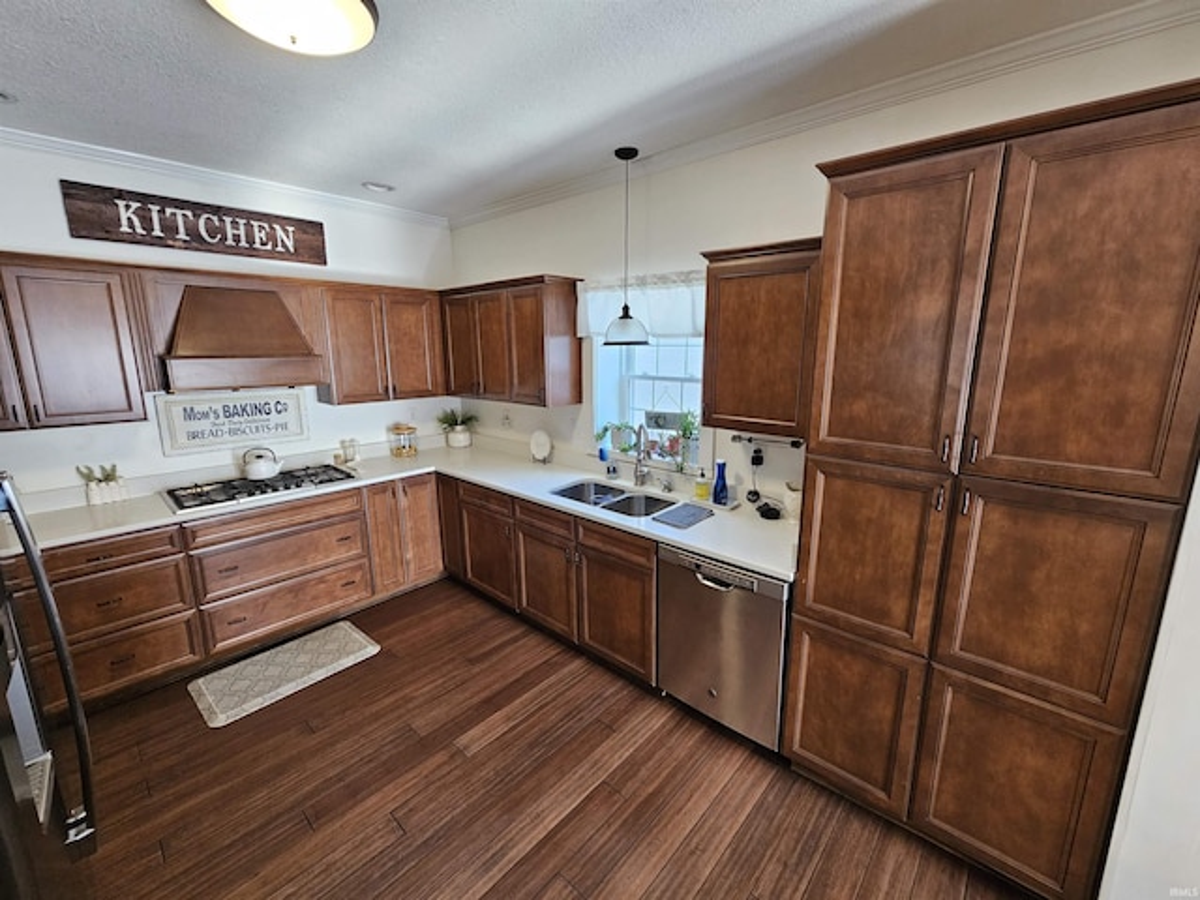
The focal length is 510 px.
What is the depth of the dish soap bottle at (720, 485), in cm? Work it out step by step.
Opposite edges: (720, 459), (720, 505)
Actual size ≈ 24.5 cm
Size in pixels = 505 - 459 = 46 px
Distance from the camera = focal length × actual size / size in pixels = 510 × 24.5 / 46 = 271.6 cm
